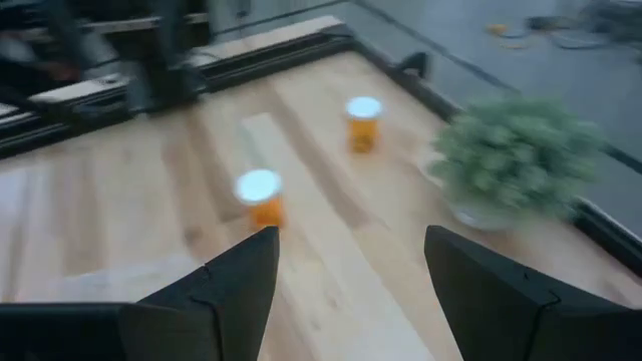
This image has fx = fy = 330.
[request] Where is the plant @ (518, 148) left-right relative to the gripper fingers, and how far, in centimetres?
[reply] 15.5 right
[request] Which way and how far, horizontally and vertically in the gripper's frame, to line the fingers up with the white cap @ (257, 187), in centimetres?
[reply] 8.0 left; 6.8 down
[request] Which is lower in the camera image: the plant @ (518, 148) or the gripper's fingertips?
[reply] the gripper's fingertips
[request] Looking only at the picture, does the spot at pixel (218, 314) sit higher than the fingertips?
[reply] no
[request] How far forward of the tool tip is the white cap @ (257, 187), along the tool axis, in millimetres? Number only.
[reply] 224
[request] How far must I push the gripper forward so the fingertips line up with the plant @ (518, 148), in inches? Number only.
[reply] 6.8
